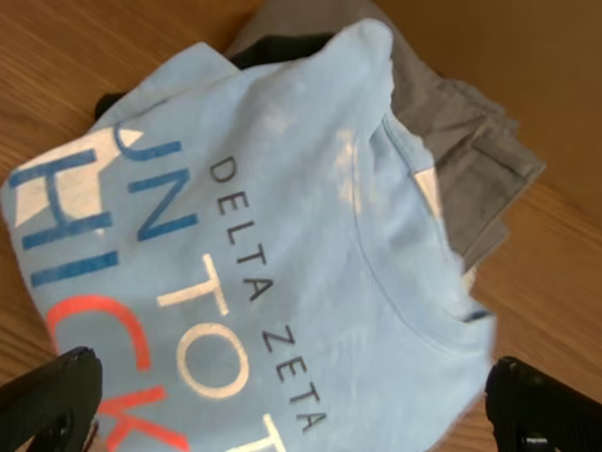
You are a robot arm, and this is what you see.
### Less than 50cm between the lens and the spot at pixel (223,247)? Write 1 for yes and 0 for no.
1

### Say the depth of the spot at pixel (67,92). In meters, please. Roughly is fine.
~0.30m

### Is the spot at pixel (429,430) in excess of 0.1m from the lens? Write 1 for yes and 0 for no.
1

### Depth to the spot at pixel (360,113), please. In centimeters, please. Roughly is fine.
~24cm

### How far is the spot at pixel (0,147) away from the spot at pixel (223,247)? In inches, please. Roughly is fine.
~8in

